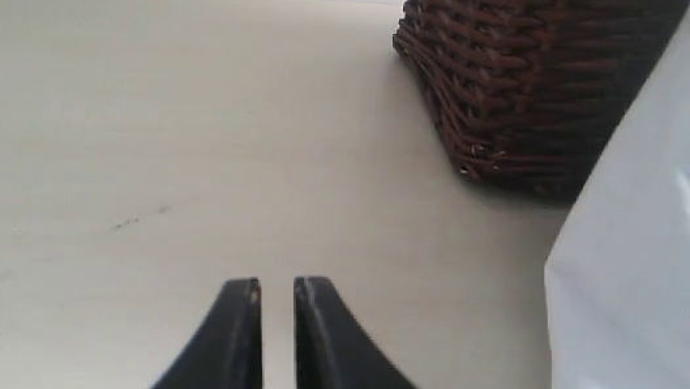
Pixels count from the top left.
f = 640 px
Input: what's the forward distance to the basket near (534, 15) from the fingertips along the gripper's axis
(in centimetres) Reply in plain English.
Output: It's 25.2 centimeters.
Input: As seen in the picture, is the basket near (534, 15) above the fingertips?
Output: Yes.
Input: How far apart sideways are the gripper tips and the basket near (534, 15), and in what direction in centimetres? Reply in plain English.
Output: I'd say 14.0 centimeters to the right.
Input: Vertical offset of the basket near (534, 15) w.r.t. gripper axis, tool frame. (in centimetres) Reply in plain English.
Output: Go 2.0 centimeters up.
